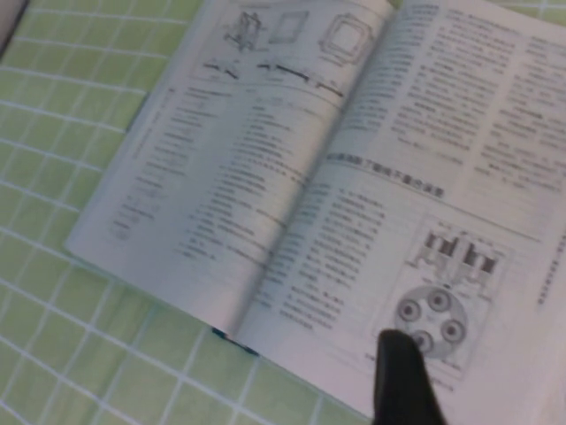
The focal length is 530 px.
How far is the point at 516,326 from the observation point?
28.2 cm

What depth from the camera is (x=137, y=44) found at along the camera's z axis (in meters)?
0.506

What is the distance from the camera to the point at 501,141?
32.1cm

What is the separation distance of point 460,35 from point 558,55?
0.060m

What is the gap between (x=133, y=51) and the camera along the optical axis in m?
0.505

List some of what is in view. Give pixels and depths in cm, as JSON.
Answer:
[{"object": "diagram", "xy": [429, 321], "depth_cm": 29.4}]

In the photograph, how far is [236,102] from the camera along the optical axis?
0.407 metres

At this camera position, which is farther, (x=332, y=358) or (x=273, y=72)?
(x=273, y=72)

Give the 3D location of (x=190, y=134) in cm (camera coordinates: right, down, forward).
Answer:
(-7.0, -7.0, 41.6)

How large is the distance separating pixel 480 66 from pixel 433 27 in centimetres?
4.2

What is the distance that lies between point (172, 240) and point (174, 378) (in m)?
0.093

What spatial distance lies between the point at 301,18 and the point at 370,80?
3.61 inches

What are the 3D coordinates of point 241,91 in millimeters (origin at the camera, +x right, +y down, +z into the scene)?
(-30, -101, 410)

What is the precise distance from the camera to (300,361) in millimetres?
301

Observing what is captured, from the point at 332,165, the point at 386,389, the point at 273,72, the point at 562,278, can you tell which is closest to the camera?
the point at 386,389

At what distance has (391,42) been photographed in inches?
14.46

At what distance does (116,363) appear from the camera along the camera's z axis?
380mm

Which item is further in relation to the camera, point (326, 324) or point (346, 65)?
point (346, 65)
